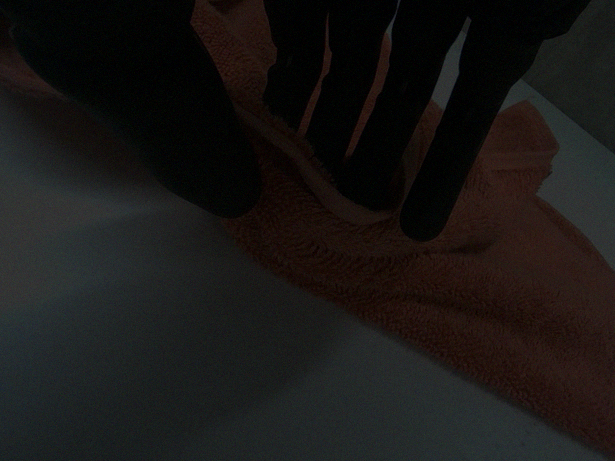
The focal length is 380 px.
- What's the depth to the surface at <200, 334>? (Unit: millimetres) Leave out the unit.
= 119
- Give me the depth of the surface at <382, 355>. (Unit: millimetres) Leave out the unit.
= 136
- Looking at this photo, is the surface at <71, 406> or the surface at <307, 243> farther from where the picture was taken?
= surface at <307, 243>
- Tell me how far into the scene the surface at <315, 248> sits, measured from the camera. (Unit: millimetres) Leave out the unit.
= 138
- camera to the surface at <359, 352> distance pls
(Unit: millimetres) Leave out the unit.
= 134
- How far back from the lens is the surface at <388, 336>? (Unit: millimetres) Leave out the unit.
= 137
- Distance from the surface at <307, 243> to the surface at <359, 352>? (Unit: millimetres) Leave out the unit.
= 43
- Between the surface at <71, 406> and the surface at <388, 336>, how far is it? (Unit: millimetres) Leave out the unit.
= 100
